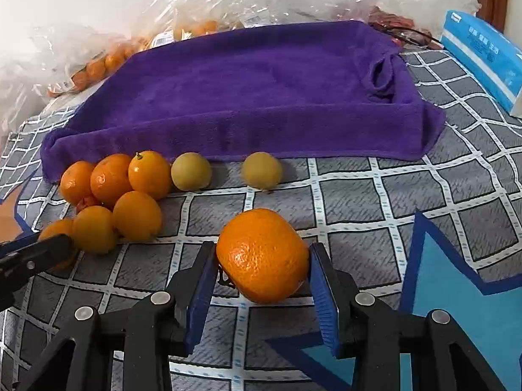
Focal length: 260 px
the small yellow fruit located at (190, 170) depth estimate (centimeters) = 16.5
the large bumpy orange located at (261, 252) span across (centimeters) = 3.1
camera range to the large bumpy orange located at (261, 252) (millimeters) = 93
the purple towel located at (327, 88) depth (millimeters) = 230
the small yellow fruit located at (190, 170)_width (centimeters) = 2.7
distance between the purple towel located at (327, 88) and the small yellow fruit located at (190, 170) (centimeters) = 14.9
